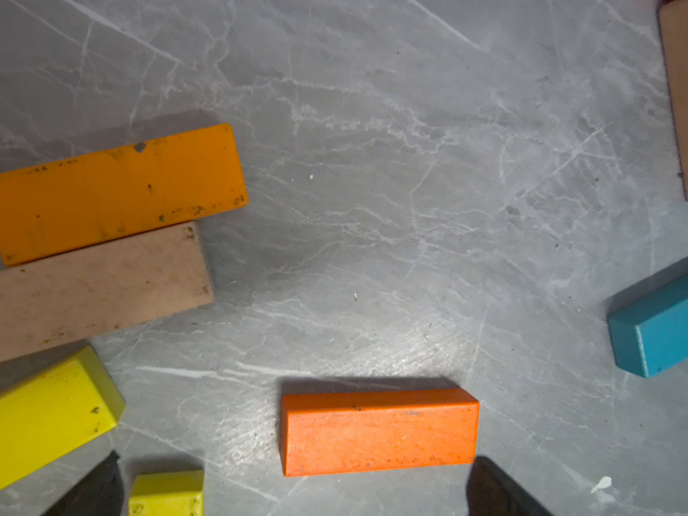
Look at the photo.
the orange plank @ (x=344, y=432) maximum length:
9 centimeters
greater camera distance (the tan plank @ (x=82, y=293), the orange plank @ (x=344, y=432)):
the orange plank
